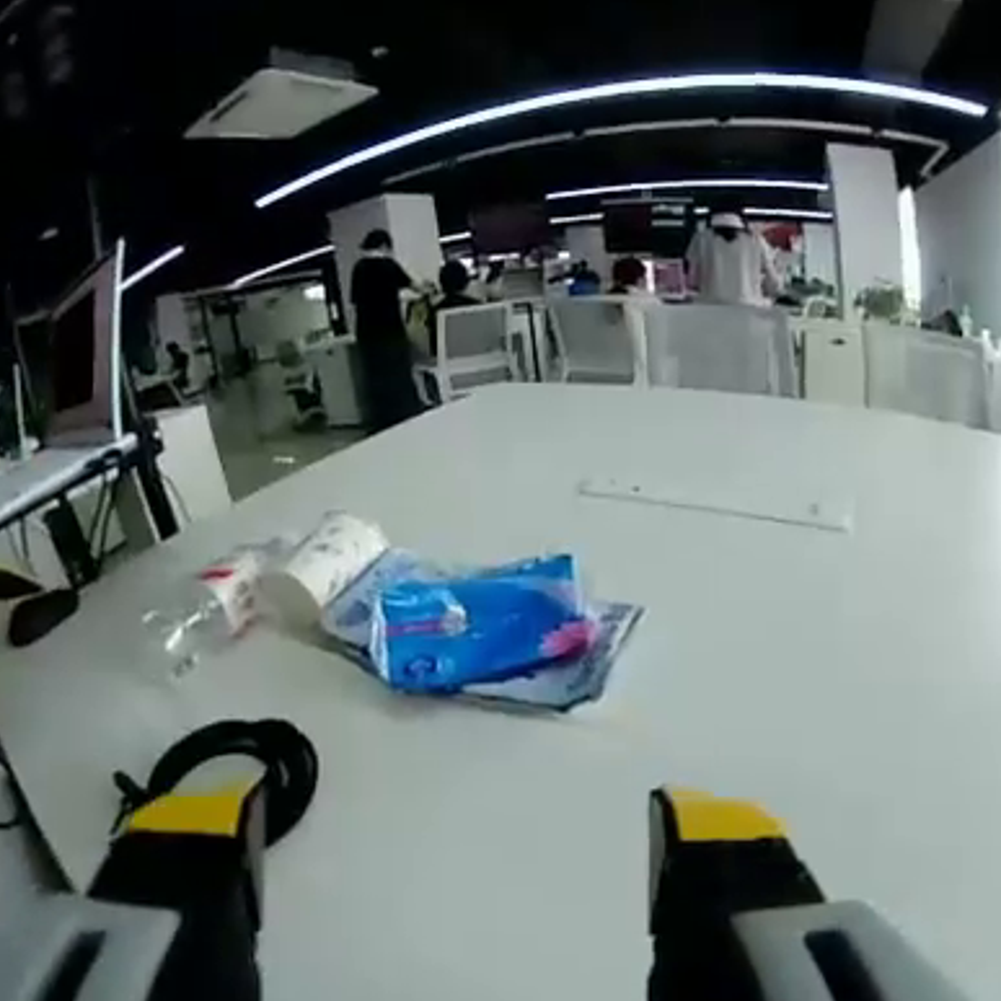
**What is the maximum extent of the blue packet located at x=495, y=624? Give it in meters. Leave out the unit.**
0.14

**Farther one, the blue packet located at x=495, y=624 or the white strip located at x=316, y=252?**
white strip

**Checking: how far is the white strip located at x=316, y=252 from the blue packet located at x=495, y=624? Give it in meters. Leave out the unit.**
6.30

